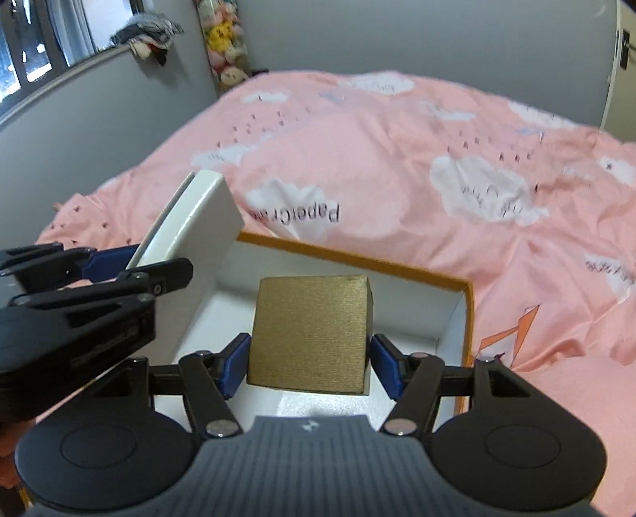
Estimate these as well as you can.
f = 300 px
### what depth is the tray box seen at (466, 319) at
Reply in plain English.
From the lens, the tray box seen at (466, 319) is about 0.227 m away.

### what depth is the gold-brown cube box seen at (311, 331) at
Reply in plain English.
From the lens, the gold-brown cube box seen at (311, 331) is about 0.130 m away.

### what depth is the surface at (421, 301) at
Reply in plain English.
From the lens, the surface at (421, 301) is about 0.266 m away.

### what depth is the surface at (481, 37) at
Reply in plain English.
From the lens, the surface at (481, 37) is about 1.104 m away.

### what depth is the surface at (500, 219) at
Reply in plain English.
From the lens, the surface at (500, 219) is about 0.430 m away.

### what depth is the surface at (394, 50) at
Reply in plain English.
From the lens, the surface at (394, 50) is about 1.351 m away.

